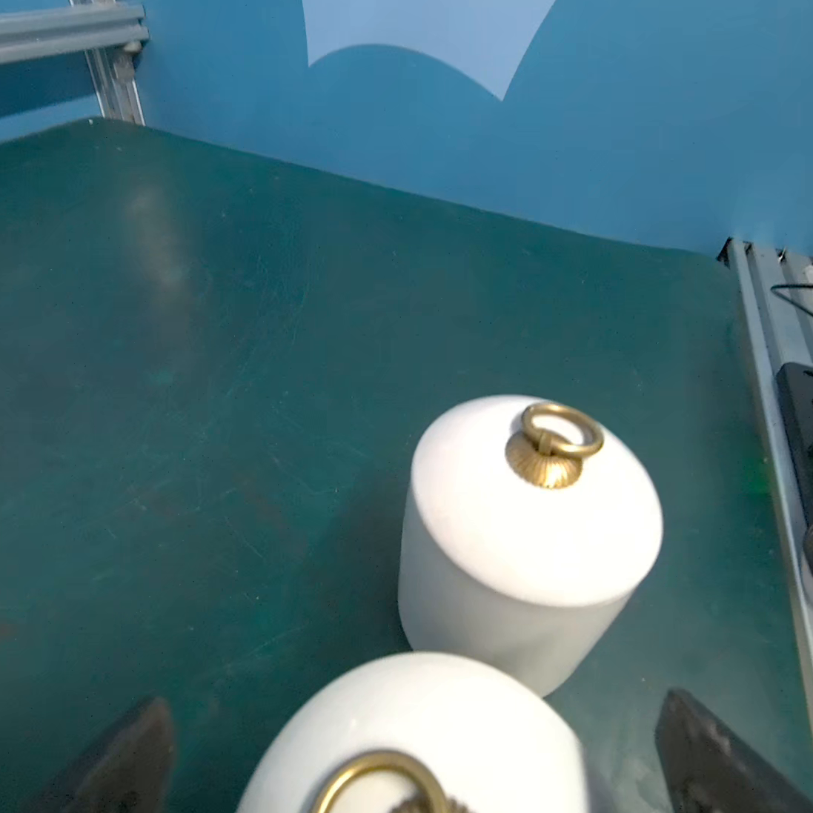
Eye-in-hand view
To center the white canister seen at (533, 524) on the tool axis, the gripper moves three centimetres right and one centimetre up.
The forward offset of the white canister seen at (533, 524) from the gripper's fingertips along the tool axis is four centimetres.
